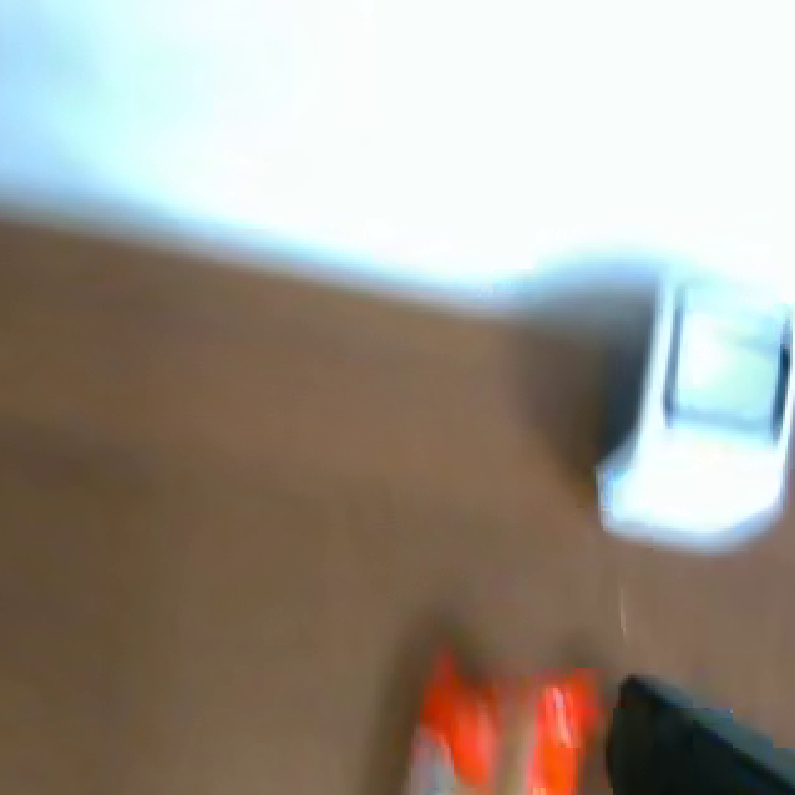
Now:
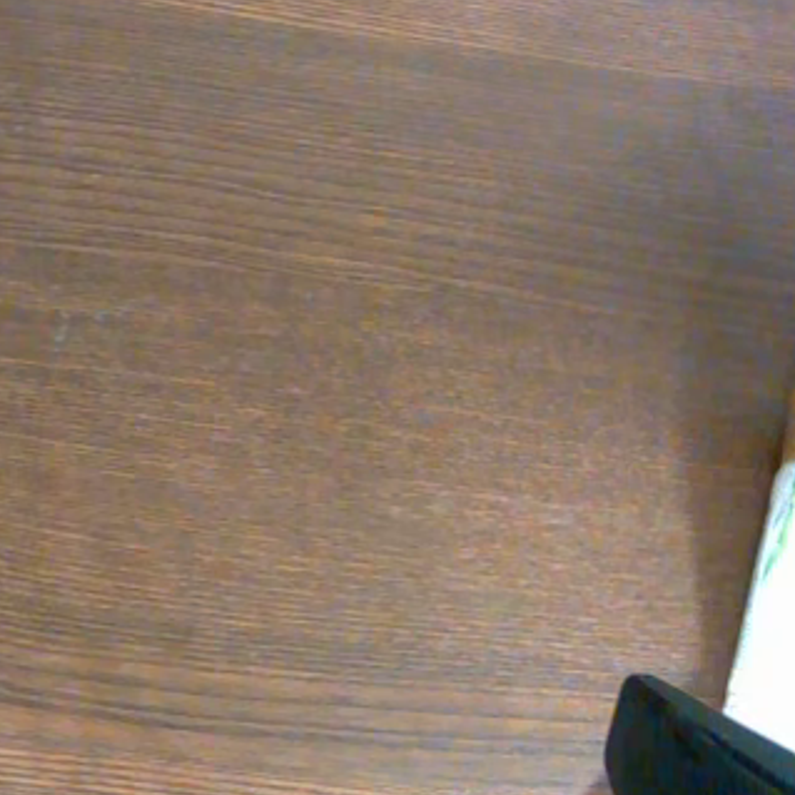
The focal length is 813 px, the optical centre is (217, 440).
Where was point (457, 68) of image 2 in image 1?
[188, 457]
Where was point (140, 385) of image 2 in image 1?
out of view
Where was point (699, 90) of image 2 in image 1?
[350, 479]
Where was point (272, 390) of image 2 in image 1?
[34, 682]
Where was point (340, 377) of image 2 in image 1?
[82, 675]
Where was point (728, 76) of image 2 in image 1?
[371, 469]
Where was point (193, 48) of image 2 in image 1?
[9, 435]
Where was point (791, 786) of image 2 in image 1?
on the gripper
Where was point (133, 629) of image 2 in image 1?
out of view
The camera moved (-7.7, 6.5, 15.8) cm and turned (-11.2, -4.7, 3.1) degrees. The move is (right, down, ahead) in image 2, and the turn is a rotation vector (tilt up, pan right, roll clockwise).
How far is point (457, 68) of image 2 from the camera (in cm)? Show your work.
In image 1: (188, 457)
Lens distortion: small
Corrected for the turn = (188, 457) rotated by (11.2, 4.7, -3.1) degrees = (252, 296)
Shift in y = 296 − 68 = 228 px
Pixels from centre = 296 − 440 = -144 px
Depth = (focal length × move down − pixels from centre × move ahead) / shift = (813 × 6.5 − (-144) × 15.8) / 228 = (5284.5 − (-2275.2)) / 228 = 7559.7 / 228 = 33.2 cm
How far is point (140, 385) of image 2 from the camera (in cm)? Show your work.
In image 1: out of view, so can't triangulate
Estimated depth ≈ 29.4 cm
